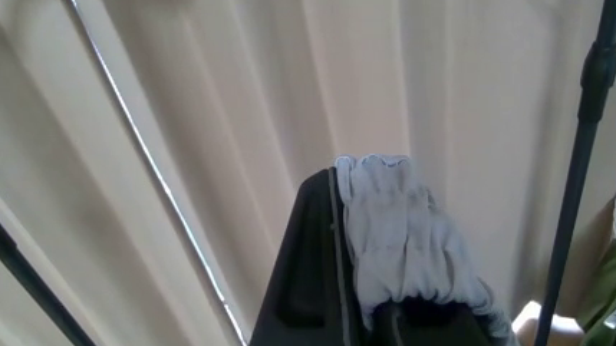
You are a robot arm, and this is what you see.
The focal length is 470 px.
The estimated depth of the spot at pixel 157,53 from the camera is 656 mm.
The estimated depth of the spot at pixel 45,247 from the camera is 762 mm.
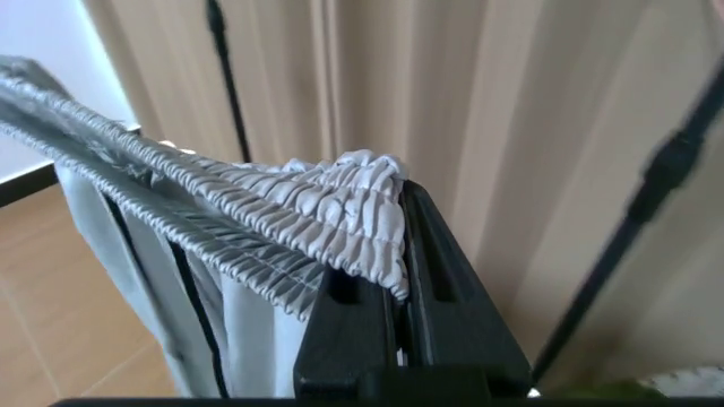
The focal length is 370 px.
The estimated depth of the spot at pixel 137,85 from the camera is 1261 mm.
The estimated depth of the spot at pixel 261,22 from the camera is 709 mm.
